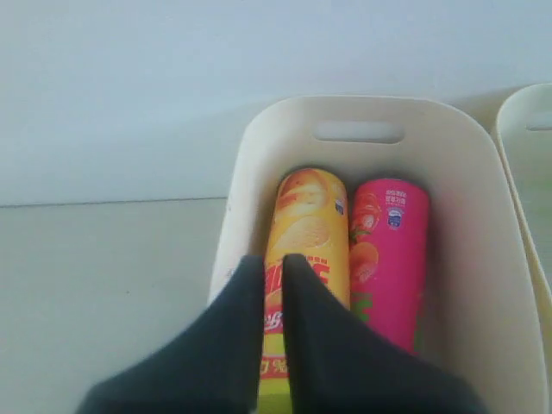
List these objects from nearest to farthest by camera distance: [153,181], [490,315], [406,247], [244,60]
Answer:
[490,315], [244,60], [406,247], [153,181]

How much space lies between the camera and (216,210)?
449 millimetres

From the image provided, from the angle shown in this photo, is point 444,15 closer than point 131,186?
Yes

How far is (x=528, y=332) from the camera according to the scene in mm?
229

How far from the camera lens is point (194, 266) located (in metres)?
0.41

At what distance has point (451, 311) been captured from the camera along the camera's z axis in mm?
326

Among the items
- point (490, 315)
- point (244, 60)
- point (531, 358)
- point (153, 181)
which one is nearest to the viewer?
point (531, 358)

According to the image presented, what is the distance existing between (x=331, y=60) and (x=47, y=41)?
0.619ft

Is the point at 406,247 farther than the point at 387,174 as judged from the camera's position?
No

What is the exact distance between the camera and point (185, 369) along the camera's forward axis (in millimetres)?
61

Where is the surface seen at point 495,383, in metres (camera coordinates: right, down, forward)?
(0.124, 0.110, 0.241)

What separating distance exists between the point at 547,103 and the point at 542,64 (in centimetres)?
4.2

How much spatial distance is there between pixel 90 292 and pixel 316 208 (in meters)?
0.23

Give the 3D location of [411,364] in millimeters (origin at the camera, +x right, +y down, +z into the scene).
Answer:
(21, 27, 65)

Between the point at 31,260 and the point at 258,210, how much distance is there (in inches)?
9.65

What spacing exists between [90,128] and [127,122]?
3.4cm

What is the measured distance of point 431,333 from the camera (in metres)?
0.36

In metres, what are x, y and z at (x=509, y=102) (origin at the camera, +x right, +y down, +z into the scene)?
(0.173, -0.063, 0.316)

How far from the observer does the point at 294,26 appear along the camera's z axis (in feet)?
0.88

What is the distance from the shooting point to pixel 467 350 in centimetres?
29.0

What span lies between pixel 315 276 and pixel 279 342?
178 millimetres

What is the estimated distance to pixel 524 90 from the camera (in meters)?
0.32

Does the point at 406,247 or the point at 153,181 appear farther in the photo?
the point at 153,181
